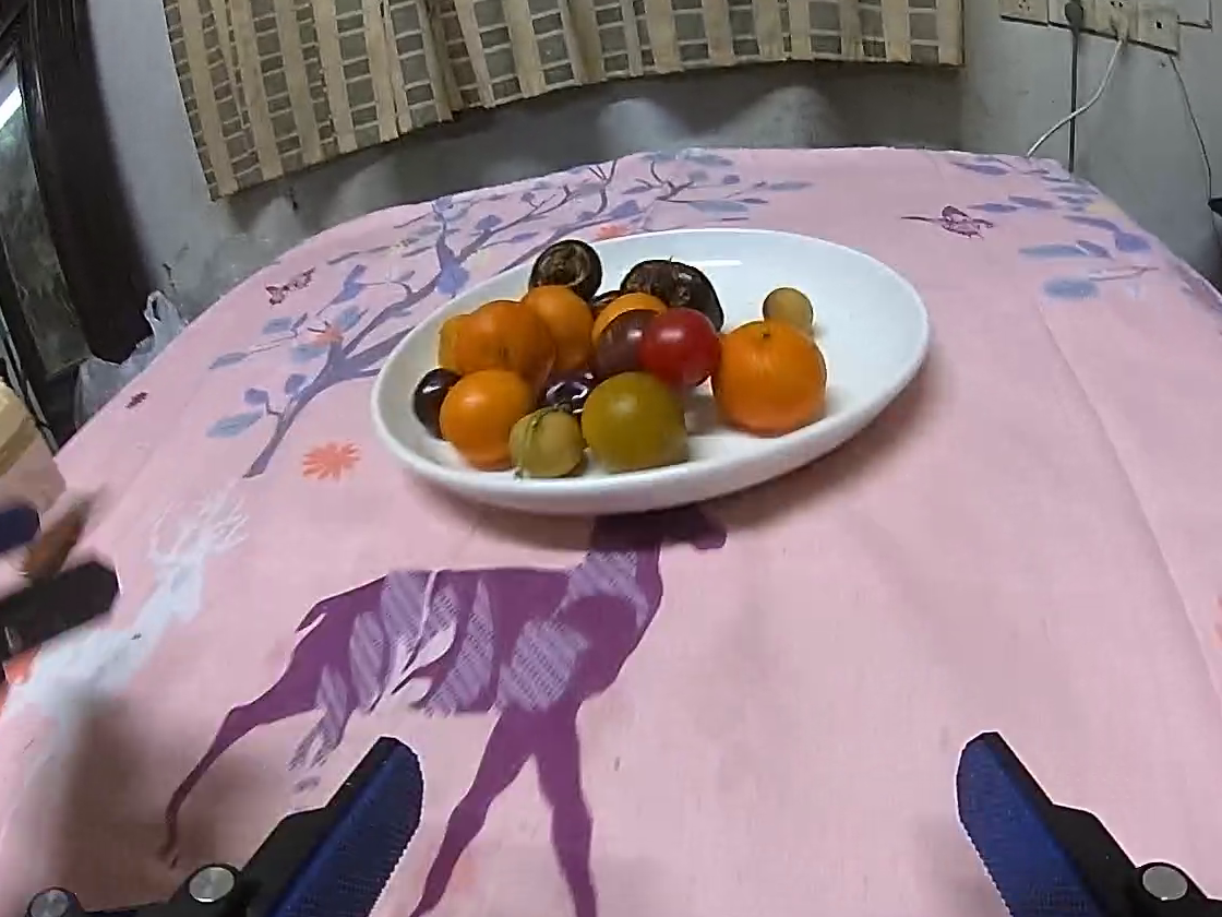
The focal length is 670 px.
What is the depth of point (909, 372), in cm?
23.2
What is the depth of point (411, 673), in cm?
20.5
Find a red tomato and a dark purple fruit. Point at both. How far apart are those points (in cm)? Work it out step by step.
Red tomato: at (678, 349), depth ≈ 23.7 cm
Dark purple fruit: at (568, 261), depth ≈ 31.5 cm
Difference across the image ≈ 9.4 cm
Depth difference = 31.5 − 23.7 = 7.8 cm
Straight-line distance = √(difference across the image² + depth difference²) = √(9.4² + 7.8²) = 12.2 cm
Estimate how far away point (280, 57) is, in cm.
80.0
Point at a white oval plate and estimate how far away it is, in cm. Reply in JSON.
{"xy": [872, 324], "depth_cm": 30.1}
